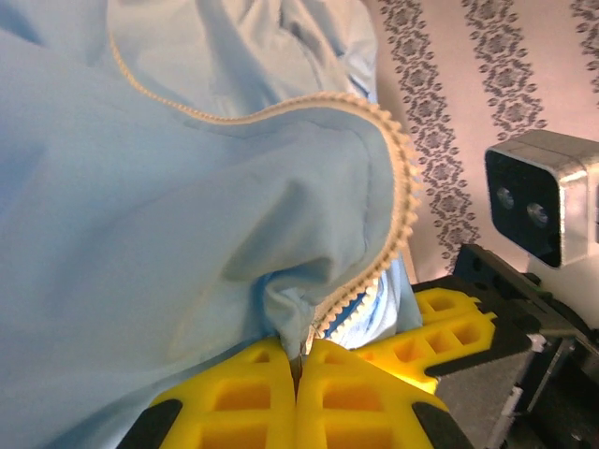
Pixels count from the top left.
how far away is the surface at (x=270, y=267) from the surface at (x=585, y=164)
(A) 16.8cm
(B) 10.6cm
(B)
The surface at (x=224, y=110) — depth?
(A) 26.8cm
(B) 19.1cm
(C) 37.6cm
(A)
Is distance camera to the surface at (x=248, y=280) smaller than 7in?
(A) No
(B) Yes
(B)
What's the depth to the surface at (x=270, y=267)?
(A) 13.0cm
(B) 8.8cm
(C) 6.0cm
(B)
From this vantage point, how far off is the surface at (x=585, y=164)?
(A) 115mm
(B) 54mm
(A)
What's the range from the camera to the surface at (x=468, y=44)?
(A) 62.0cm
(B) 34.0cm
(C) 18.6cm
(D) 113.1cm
(A)
